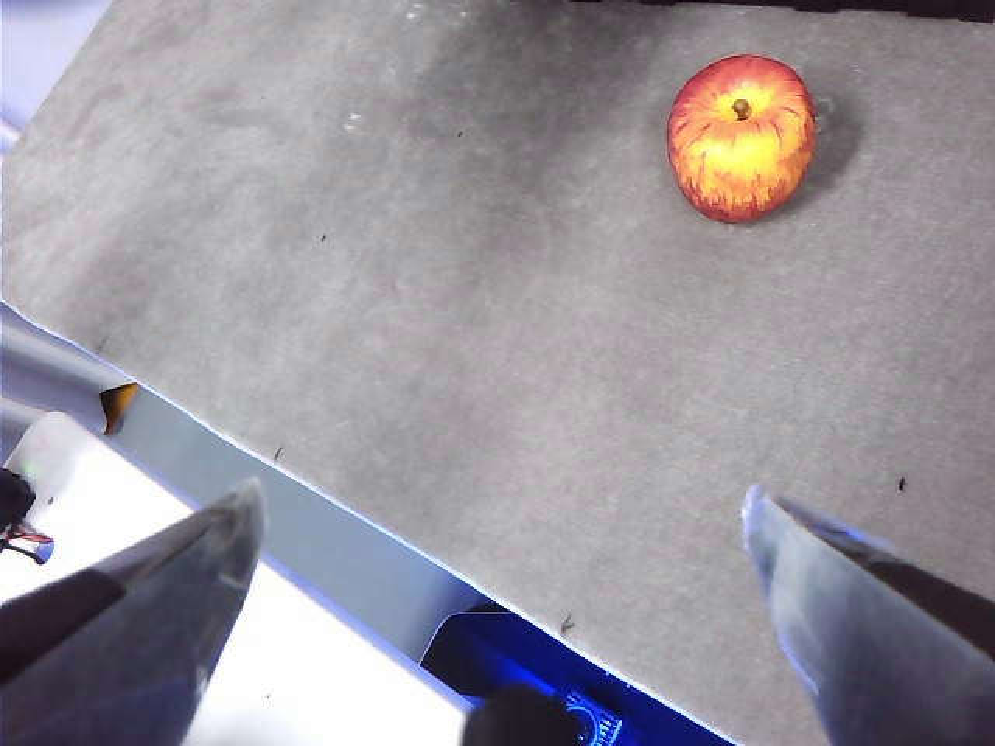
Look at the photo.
1. The apple located at (x=742, y=139) width?
A. 4.1cm
B. 20.2cm
C. 6.9cm
D. 11.8cm
C
